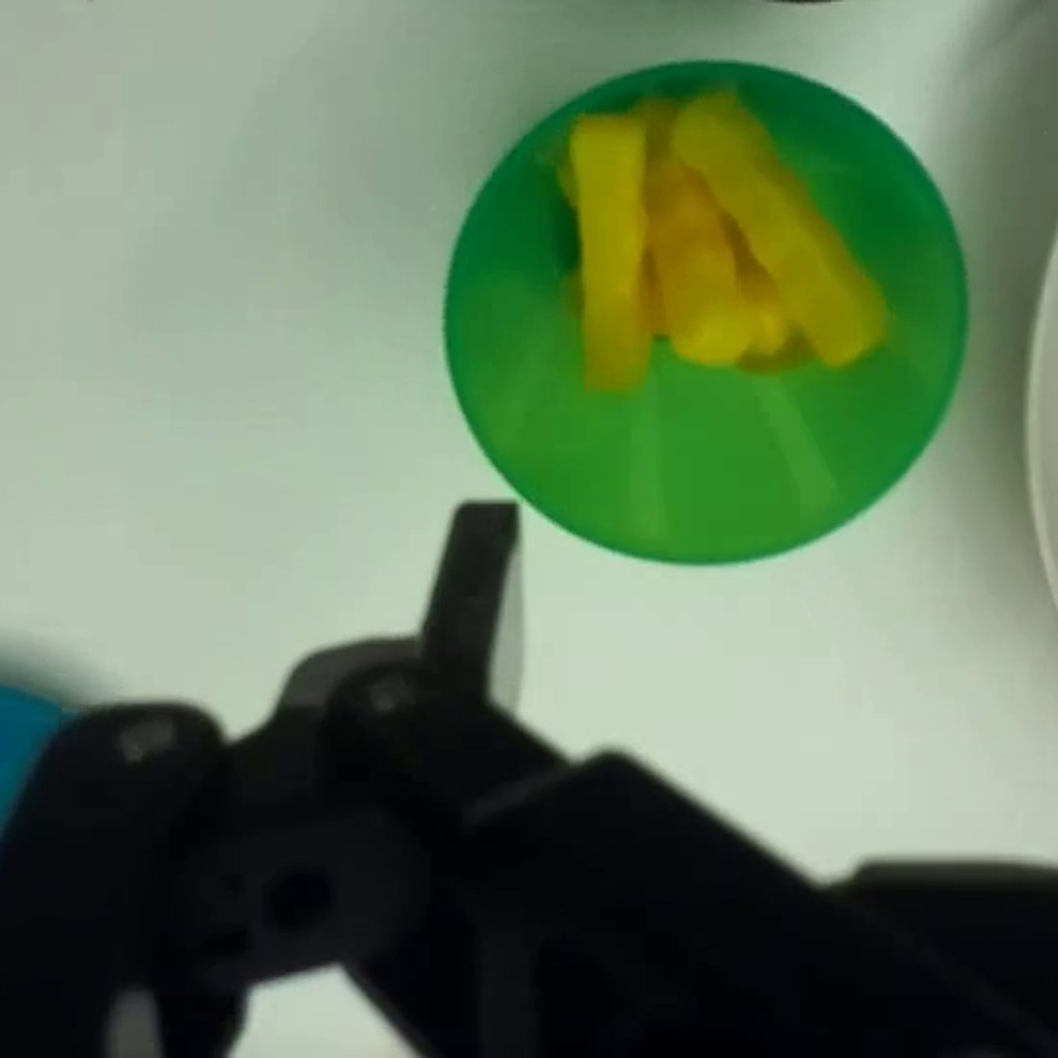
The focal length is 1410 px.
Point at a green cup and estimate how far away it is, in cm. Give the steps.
Location: (705, 468)
Edge pixels: (445, 312), (966, 312)
Apparent span = 966 − 445 = 521 px
Real span ≈ 8.2 cm
Depth = focal length × real span / apparent span = 1410 × 8.2 / 521 = 22.2 cm
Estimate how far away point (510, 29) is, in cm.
27.5
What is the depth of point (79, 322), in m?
0.292
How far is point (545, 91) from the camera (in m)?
0.279
